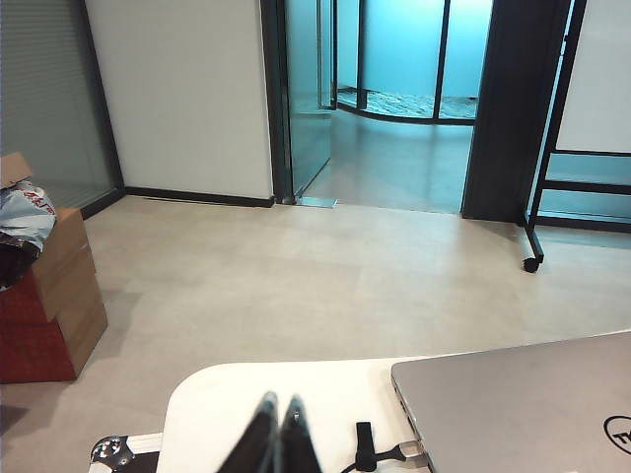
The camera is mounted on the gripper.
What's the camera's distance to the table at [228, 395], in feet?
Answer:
about 1.4 feet
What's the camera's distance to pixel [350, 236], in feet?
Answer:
about 7.2 feet
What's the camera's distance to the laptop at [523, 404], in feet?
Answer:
about 1.2 feet
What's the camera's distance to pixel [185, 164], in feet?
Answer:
about 8.5 feet
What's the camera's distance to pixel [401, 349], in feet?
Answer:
about 4.8 feet
